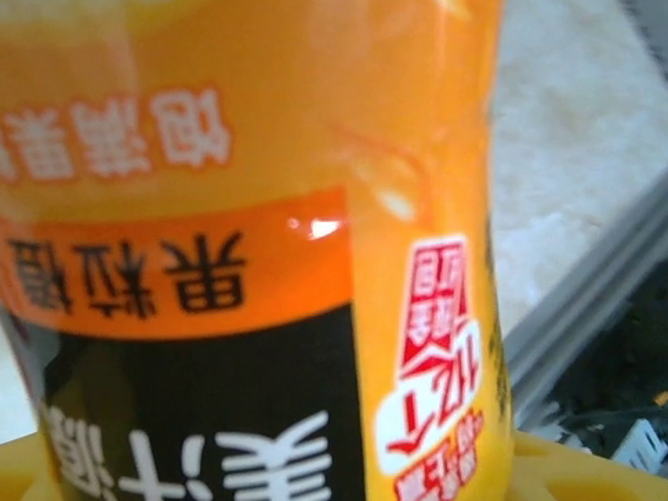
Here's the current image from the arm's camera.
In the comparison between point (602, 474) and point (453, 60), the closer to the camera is point (453, 60).
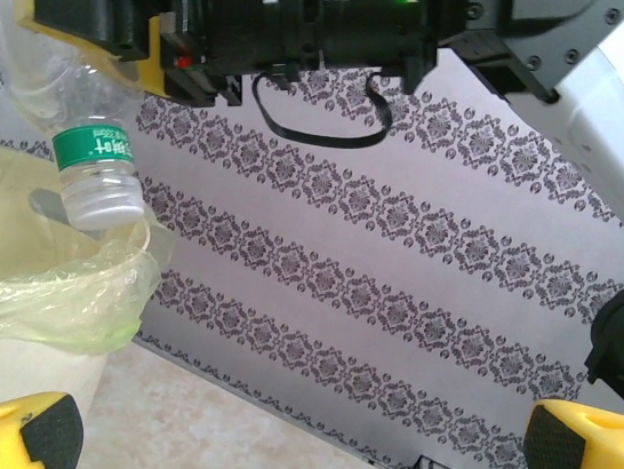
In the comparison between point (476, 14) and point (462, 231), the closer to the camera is point (476, 14).
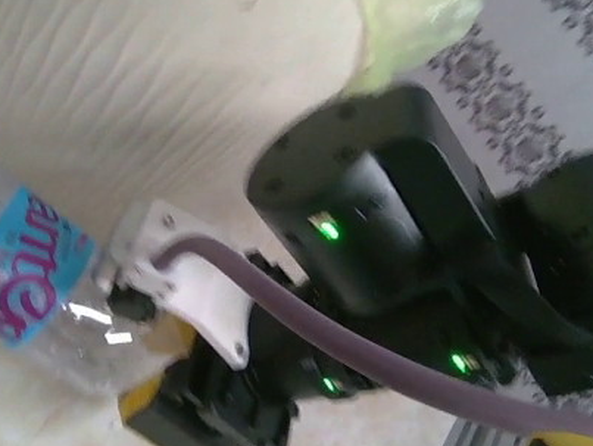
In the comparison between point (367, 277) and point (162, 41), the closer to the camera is point (367, 277).
